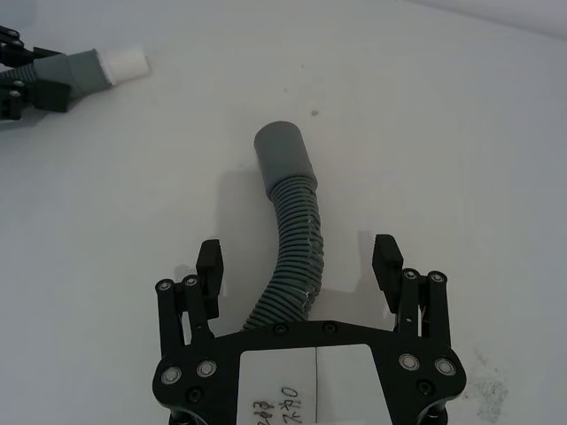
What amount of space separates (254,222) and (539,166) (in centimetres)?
16.4

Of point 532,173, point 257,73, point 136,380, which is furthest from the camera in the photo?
point 257,73

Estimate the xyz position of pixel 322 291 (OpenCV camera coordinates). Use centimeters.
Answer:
(1.8, 3.7, 16.3)

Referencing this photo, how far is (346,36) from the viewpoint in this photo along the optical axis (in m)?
0.244

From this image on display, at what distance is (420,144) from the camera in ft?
0.663

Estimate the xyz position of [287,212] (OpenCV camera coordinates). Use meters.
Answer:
(0.001, 0.000, 0.157)

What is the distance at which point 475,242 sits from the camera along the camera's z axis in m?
0.175

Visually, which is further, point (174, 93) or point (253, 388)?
point (174, 93)

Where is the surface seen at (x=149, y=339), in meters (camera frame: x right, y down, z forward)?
(-0.060, 0.056, 0.153)

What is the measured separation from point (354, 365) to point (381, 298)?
63mm

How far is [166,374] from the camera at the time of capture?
10.6 centimetres

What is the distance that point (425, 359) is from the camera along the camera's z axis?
107 millimetres

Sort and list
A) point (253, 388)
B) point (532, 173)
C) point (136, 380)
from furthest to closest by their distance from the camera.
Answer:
point (532, 173) > point (136, 380) > point (253, 388)

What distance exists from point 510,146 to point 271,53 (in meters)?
0.161

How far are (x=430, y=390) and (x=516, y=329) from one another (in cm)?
8.3

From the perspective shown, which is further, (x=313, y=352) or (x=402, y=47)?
(x=402, y=47)

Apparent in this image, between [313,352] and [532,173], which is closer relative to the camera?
[313,352]

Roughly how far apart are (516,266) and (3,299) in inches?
9.64

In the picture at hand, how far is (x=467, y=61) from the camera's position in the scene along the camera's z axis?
0.234 m

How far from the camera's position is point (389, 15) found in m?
0.255

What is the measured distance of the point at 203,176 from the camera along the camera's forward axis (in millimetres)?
191

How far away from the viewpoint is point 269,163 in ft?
0.534

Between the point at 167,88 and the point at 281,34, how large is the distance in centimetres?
9.0
